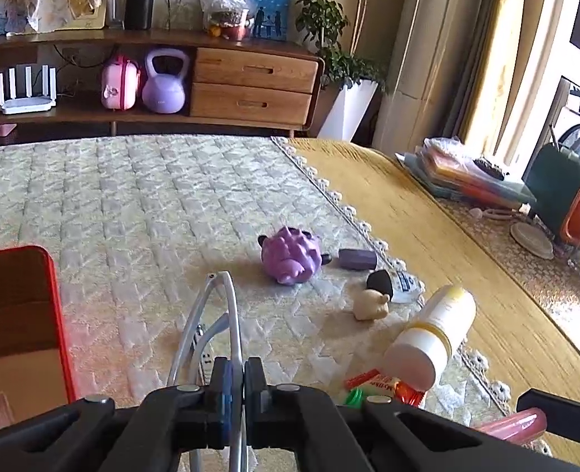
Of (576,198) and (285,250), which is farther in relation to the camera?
(576,198)

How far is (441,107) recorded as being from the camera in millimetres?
1767

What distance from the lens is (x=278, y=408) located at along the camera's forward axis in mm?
94

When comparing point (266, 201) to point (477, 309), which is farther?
point (266, 201)

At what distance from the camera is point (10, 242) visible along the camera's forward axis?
1.073ft

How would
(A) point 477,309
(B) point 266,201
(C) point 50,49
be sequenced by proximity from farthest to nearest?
(C) point 50,49 > (B) point 266,201 > (A) point 477,309

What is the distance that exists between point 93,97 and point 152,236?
4.993 feet

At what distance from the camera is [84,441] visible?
0.219ft

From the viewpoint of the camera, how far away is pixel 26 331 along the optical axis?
246 millimetres

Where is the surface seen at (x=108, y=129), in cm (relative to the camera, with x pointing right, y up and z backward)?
(-78.4, 48.2, -167.3)

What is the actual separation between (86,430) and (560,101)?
218.6 cm

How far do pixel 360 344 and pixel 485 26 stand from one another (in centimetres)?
170.0

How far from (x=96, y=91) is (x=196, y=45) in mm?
544

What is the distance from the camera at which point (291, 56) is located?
1578 millimetres

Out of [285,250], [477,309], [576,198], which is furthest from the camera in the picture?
[576,198]

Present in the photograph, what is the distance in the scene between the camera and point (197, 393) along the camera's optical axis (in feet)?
0.31

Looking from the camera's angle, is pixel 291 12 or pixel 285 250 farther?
pixel 291 12

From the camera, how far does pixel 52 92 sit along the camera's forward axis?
145.4 centimetres

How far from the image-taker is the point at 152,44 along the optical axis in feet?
4.72

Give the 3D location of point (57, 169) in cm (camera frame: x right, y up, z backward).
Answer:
(-27.8, 8.6, -44.5)

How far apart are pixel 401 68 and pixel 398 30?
192 millimetres

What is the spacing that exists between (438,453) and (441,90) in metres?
1.91

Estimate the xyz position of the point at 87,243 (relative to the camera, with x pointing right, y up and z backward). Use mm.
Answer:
(-186, -5, -353)
